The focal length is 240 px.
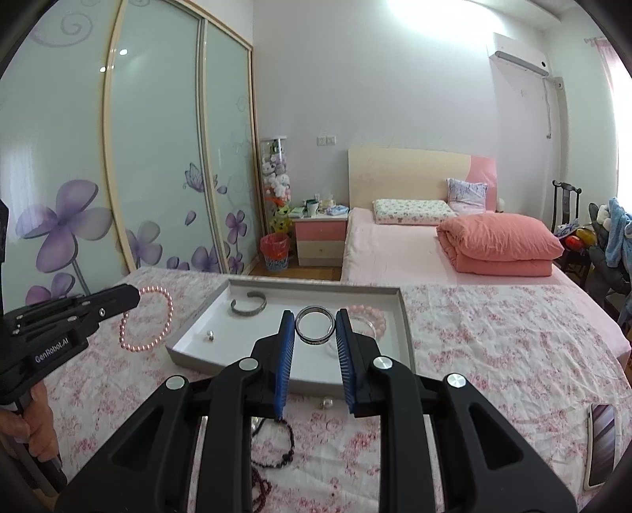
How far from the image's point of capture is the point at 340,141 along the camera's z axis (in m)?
2.070

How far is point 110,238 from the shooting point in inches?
29.99

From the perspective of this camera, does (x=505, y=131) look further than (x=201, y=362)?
Yes

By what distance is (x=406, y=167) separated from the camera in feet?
6.524

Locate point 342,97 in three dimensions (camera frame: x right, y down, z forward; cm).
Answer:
(25.1, -146.6, 189.5)

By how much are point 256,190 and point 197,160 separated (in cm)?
91.1

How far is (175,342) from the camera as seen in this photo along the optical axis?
0.301 m

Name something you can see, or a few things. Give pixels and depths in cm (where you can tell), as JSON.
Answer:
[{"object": "silver ring bangle", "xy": [315, 326]}, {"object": "phone", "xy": [602, 444]}, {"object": "small earring", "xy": [326, 403], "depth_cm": 23.6}]

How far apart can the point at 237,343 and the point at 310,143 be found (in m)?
2.148

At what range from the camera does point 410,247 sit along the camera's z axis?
1397 millimetres

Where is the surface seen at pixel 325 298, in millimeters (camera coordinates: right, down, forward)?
(18, 75, 425)

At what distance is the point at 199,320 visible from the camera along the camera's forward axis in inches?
14.42

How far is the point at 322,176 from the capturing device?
2229mm

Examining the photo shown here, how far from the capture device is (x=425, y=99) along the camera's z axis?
1.752 metres

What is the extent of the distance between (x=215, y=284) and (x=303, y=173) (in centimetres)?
193.5

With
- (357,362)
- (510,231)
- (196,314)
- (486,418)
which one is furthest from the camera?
(510,231)

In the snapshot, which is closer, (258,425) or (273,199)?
(258,425)

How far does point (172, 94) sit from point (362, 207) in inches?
71.04
